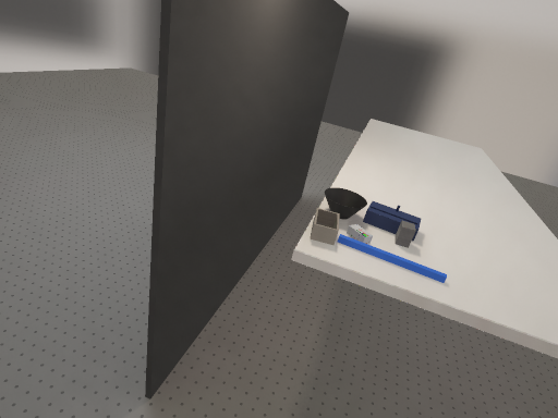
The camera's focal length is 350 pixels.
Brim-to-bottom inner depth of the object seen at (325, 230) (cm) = 3.5
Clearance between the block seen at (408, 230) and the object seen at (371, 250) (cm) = 8.0
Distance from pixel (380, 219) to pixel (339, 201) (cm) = 12.1
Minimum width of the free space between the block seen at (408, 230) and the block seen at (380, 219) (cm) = 1.1
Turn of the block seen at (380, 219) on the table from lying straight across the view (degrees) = 25
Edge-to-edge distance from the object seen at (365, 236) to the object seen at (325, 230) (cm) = 2.8
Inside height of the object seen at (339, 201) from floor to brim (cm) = 4.8
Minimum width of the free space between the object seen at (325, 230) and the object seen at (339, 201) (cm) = 2.6
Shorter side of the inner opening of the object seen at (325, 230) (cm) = 4.7
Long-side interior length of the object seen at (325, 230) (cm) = 7.7
